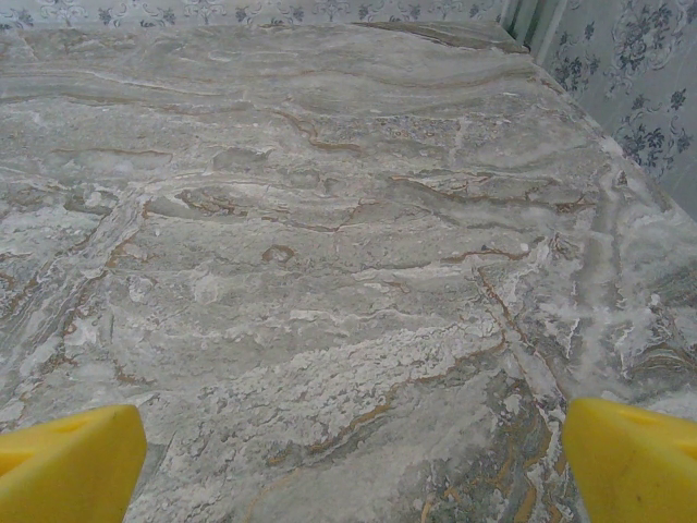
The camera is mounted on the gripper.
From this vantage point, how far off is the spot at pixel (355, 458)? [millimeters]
146 millimeters, roughly.
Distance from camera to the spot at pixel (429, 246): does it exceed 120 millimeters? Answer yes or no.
yes
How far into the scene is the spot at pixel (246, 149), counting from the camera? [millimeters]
252 millimeters from the camera.
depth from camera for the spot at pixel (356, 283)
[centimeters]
I'd say 19.3 centimeters.
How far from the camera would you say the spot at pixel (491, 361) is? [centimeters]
Maybe 17.2 centimeters.
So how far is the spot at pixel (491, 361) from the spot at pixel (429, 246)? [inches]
Best guess: 2.5 inches.
